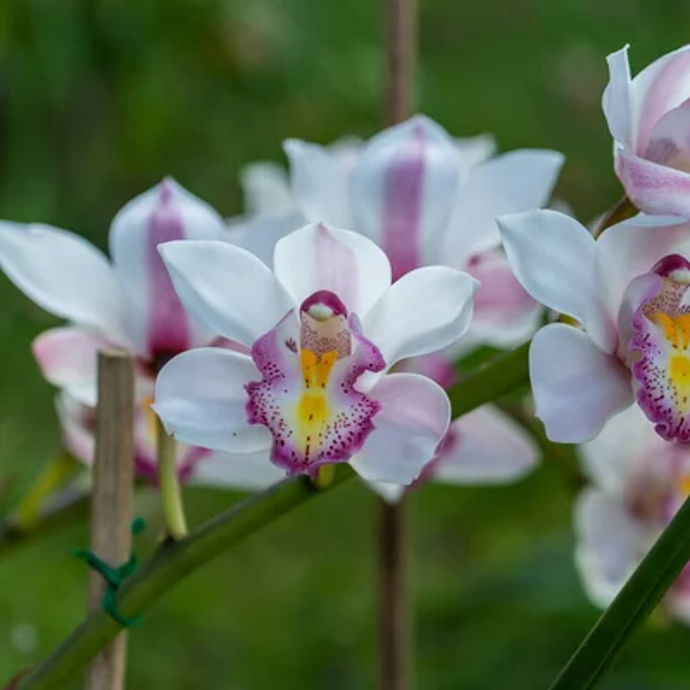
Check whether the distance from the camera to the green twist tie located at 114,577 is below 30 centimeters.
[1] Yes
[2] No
2
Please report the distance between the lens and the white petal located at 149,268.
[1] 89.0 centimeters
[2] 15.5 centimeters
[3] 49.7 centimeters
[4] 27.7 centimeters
3
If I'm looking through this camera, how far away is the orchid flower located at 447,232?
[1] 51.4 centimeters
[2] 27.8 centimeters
1
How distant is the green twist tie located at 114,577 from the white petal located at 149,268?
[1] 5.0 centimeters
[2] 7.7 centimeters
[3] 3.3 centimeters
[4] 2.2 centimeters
2
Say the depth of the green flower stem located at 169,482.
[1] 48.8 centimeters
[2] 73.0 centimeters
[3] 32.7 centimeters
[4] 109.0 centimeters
1
